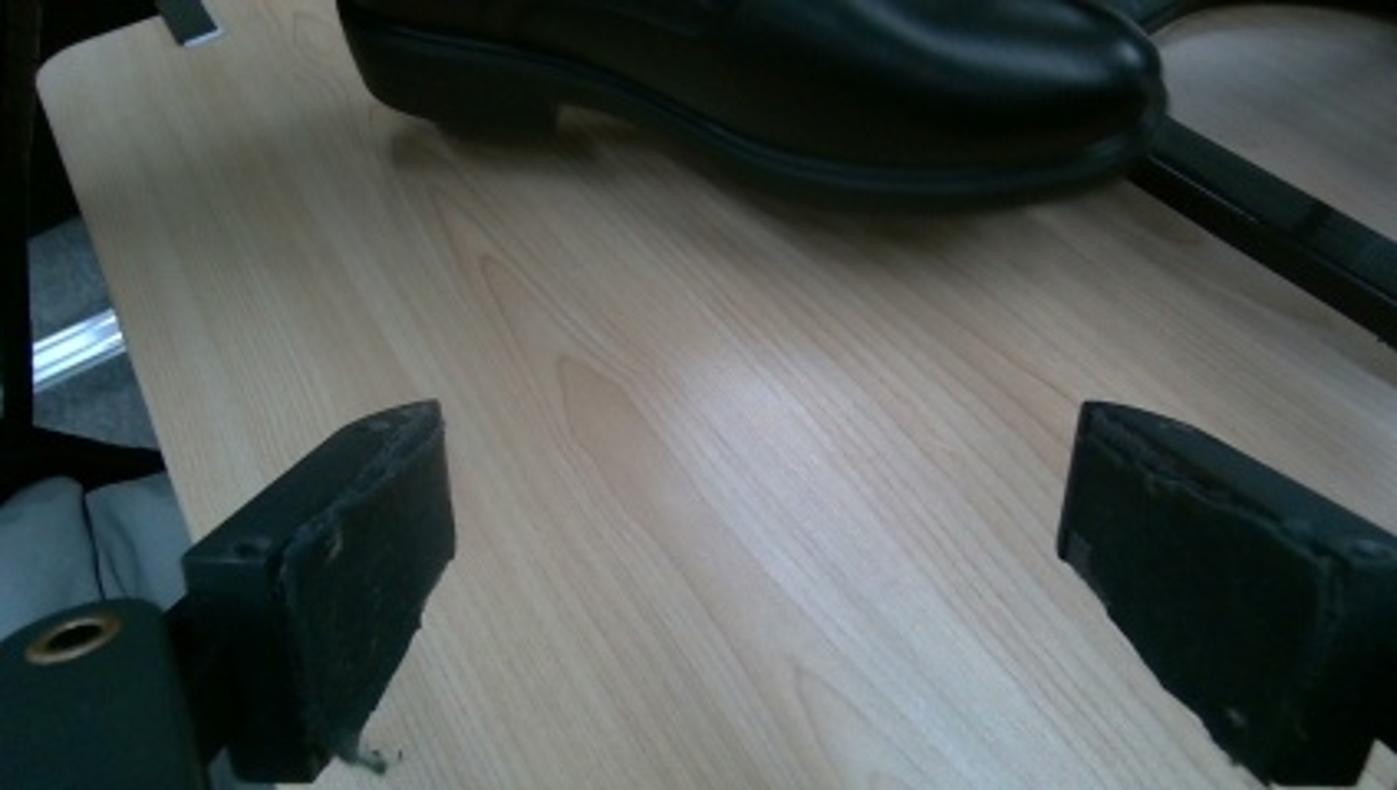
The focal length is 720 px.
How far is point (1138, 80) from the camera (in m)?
0.212
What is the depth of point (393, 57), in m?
0.266
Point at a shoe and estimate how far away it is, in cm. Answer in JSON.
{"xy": [937, 103], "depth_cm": 21.1}
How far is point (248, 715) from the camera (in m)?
0.064
